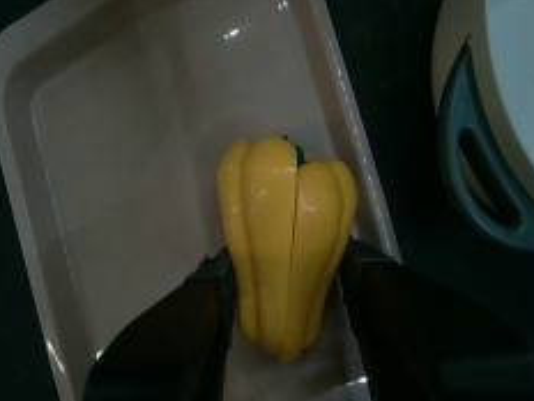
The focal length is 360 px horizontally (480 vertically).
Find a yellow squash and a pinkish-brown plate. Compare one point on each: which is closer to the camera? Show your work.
Yellow squash: at (286, 233), depth ≈ 11.6 cm
Pinkish-brown plate: at (113, 132), depth ≈ 16.1 cm
Compare the depths: 11.6 < 16.1
Answer: yellow squash
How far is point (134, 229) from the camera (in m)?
0.16
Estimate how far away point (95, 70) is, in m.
0.16
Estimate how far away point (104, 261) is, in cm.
15.9
